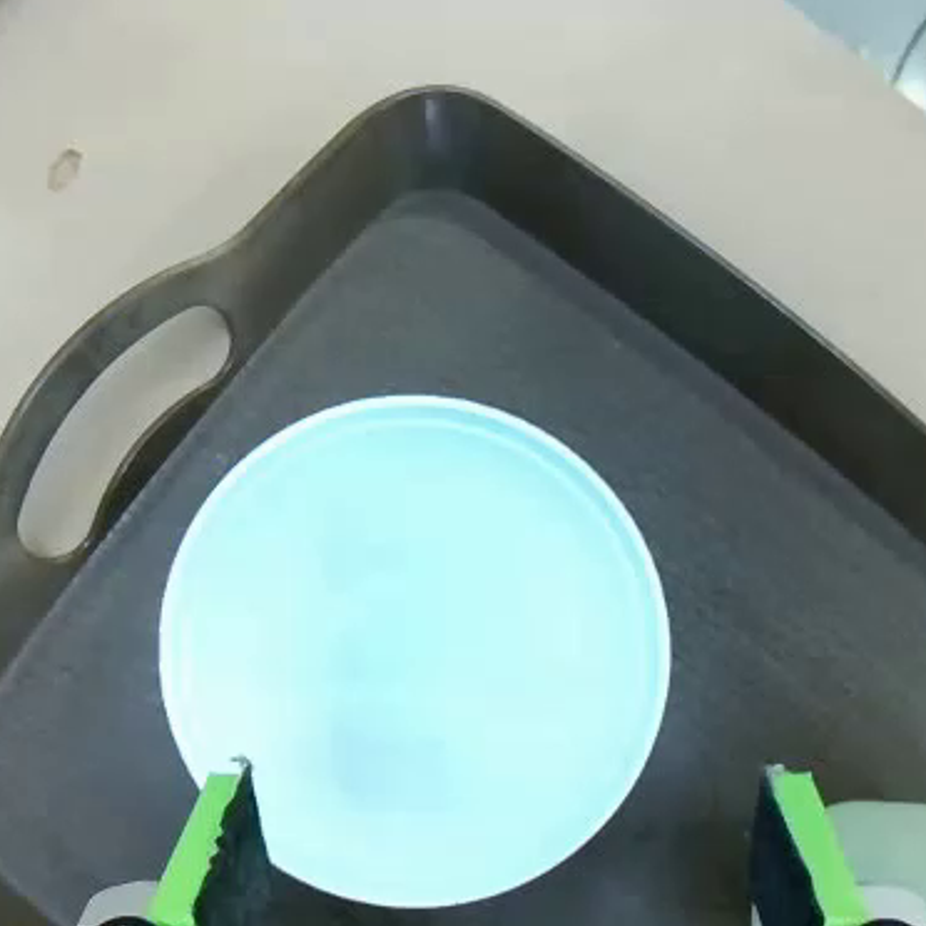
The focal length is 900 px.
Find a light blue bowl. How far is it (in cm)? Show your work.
Position in the image: (416, 613)
Edge pixels: (242, 463), (592, 834)
Size in pixels = √((592 − 242)² + (834 − 463)²) = 510 px
True size ≈ 11.2 cm
Depth = focal length × true size ÷ size in pixels = 900 × 11.2 ÷ 510 = 19.8 cm
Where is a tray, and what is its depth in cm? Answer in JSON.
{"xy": [879, 636], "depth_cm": 26.6}
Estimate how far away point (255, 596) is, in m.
0.190
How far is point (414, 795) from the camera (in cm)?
19.1
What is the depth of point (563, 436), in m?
0.261
